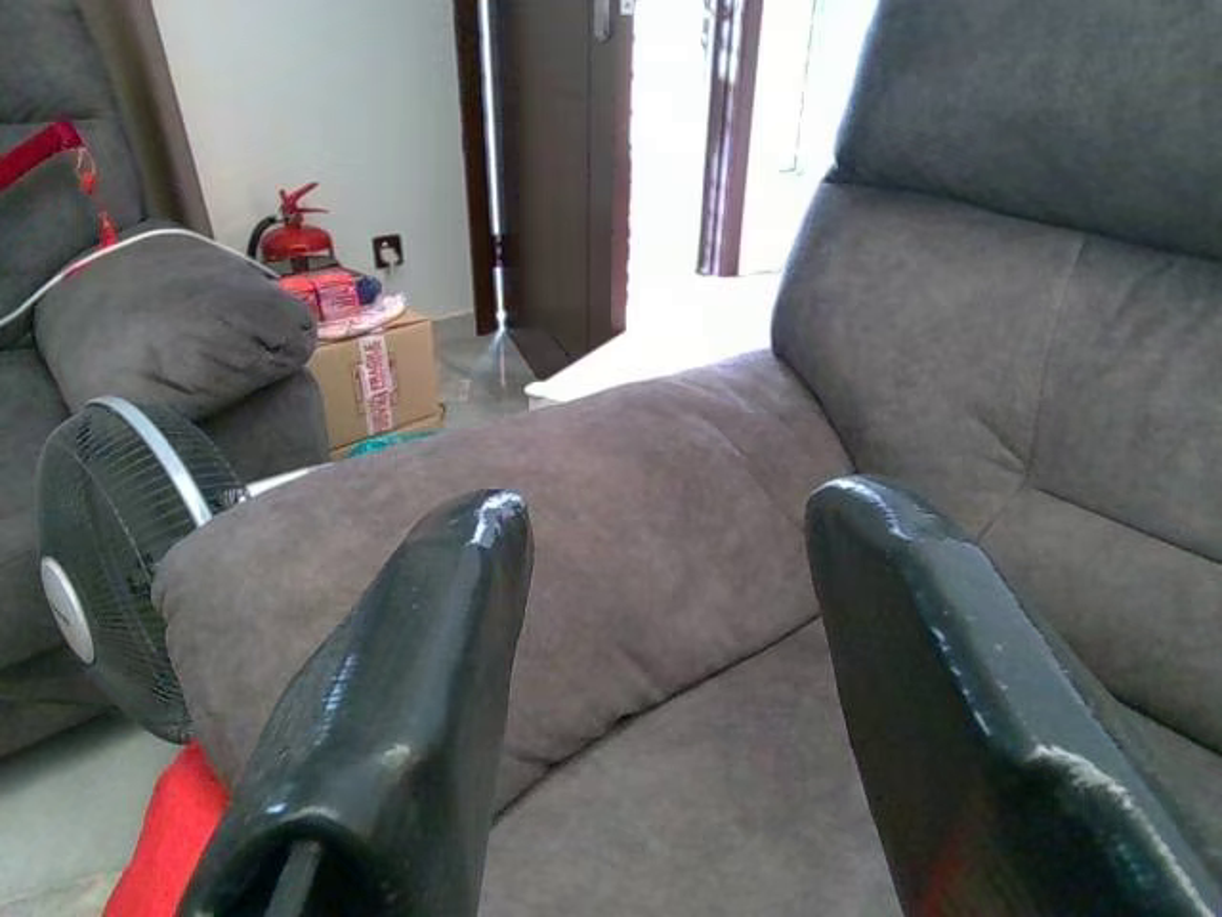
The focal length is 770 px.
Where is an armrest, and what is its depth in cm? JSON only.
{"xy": [172, 323], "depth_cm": 88.4}
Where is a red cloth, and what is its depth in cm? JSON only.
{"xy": [188, 801], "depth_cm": 48.7}
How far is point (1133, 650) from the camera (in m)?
0.556
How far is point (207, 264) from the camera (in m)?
1.018
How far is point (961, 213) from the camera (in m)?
0.666
